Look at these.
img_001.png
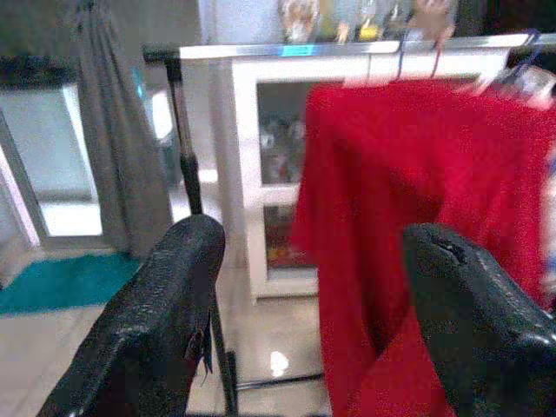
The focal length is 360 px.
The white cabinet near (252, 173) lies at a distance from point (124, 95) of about 497 mm.
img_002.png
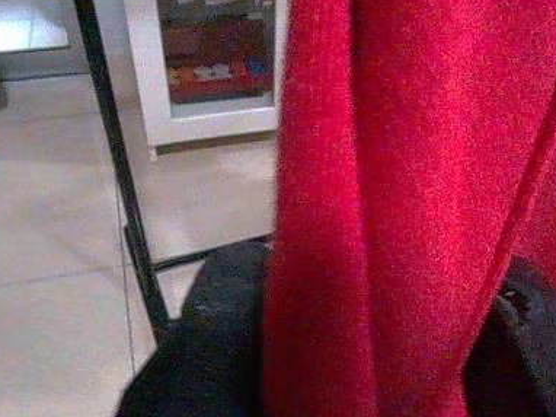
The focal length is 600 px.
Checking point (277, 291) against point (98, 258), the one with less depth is point (277, 291).
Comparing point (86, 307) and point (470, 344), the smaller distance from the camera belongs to point (470, 344).
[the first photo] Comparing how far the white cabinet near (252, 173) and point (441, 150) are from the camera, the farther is the white cabinet near (252, 173).
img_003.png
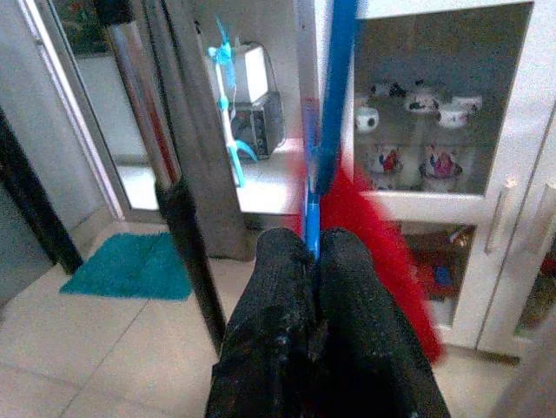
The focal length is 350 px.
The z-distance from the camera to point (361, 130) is 652 mm.
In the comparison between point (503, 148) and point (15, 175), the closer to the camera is point (503, 148).
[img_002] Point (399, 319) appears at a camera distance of 66 mm.
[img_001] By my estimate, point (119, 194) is 1228 mm from the camera.
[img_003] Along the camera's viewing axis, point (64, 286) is 1209 mm out.
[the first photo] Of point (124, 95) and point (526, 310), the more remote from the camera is point (124, 95).
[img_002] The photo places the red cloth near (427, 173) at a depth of 63 mm.
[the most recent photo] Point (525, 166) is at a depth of 562 mm.
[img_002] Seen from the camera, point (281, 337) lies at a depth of 62 mm.
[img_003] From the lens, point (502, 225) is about 621 mm away.
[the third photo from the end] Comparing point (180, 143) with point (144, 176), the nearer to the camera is point (180, 143).
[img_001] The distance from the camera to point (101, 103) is 1106 mm.
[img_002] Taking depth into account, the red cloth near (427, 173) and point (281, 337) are 24 mm apart.
